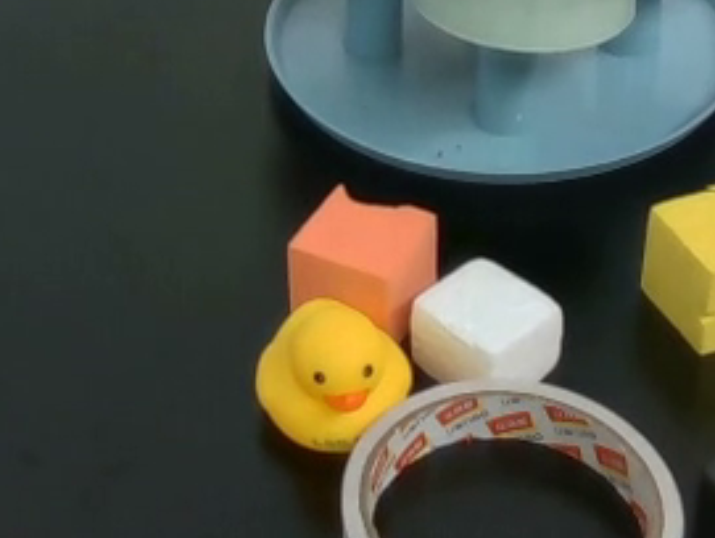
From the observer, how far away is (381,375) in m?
0.487

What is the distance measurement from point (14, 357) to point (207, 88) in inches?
6.68

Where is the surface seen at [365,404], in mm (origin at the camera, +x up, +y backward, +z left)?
(-40, -483, -2)

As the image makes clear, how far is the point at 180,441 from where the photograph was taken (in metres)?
0.498

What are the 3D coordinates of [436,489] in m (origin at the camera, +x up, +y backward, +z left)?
(-0.065, -0.484, -0.023)

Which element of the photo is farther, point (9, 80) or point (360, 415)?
point (9, 80)

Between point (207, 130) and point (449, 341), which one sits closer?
point (449, 341)

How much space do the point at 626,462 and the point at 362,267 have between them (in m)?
0.098

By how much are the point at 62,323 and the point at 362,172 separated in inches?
5.27

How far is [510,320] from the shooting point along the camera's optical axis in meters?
0.499

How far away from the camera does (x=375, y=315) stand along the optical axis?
0.511 m

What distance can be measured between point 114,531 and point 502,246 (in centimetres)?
18.0

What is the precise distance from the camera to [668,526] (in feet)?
1.492

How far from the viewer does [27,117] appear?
24.94 inches

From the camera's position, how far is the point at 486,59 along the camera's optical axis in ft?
2.007

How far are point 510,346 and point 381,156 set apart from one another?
0.446 feet

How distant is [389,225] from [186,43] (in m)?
0.194

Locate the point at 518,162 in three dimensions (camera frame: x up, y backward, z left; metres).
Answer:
(0.040, -0.606, -0.060)

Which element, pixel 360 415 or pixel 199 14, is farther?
pixel 199 14

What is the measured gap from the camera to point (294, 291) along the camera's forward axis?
52.5 centimetres

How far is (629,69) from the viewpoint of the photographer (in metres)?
0.646
